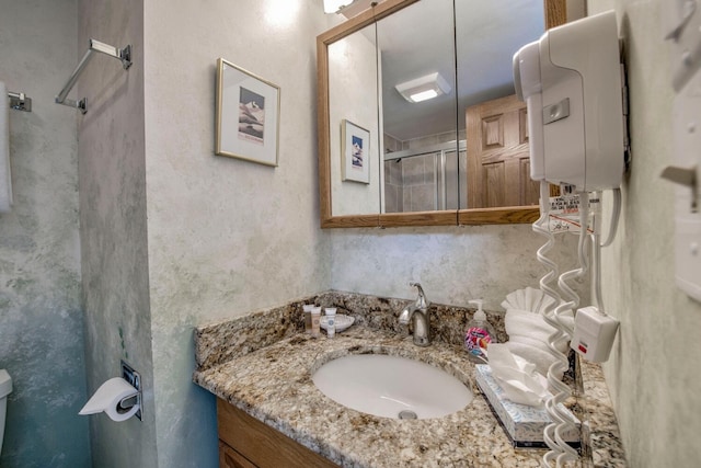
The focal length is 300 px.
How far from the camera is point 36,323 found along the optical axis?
111cm

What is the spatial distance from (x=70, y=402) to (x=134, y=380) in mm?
656

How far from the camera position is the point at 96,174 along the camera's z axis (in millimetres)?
1020

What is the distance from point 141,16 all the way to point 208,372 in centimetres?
93

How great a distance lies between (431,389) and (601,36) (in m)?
0.85

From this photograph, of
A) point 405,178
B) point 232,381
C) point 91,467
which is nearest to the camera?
point 232,381

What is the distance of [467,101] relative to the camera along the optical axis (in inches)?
35.2

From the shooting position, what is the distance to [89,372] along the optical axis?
3.87ft

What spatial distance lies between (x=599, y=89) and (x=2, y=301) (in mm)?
1715

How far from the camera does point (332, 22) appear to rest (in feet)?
4.16

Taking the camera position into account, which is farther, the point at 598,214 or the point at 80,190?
the point at 80,190

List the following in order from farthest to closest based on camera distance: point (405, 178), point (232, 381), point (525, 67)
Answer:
1. point (405, 178)
2. point (232, 381)
3. point (525, 67)

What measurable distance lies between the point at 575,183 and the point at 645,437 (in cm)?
28

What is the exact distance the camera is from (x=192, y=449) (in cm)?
83

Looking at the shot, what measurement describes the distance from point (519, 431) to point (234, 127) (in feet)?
3.27

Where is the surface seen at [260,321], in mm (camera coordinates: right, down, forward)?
(-291, 282, 953)

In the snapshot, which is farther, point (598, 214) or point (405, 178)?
point (405, 178)

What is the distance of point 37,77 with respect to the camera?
1111mm

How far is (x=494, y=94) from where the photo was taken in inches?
33.4

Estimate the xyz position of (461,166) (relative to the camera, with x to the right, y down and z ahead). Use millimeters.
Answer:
(343, -210, 913)

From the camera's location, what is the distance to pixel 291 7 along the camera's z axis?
3.60ft

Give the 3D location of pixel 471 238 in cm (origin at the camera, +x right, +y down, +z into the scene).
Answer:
(38, 1, 92)
